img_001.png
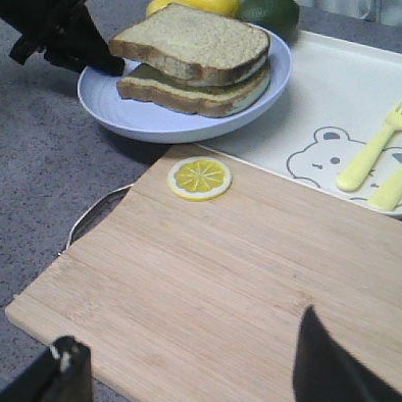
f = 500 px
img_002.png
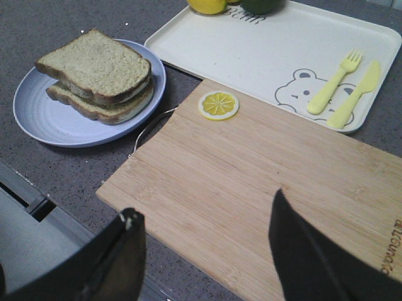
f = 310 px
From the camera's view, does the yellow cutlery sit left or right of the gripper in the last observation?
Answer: Right.
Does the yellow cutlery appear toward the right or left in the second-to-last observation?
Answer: Right.
